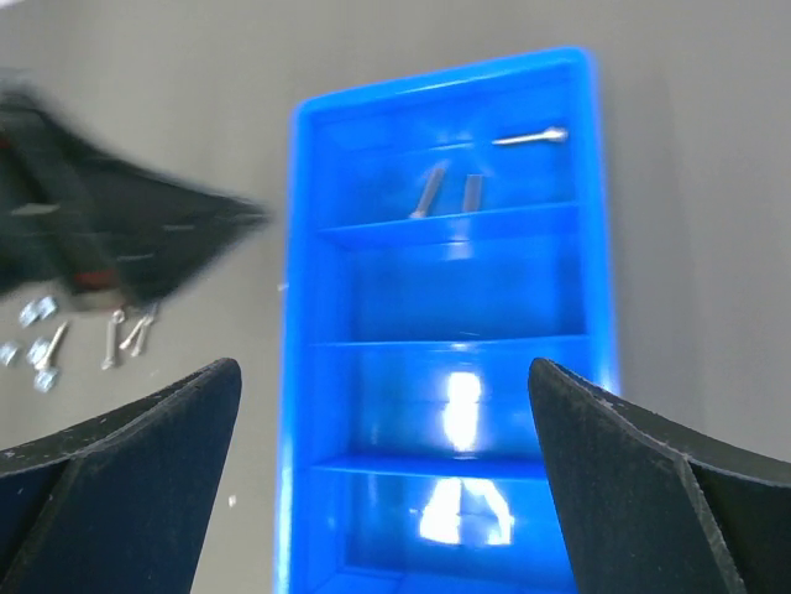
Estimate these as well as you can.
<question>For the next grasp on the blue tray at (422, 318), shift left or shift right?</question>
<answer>Right.</answer>
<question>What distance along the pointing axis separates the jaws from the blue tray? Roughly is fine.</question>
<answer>15 cm.</answer>
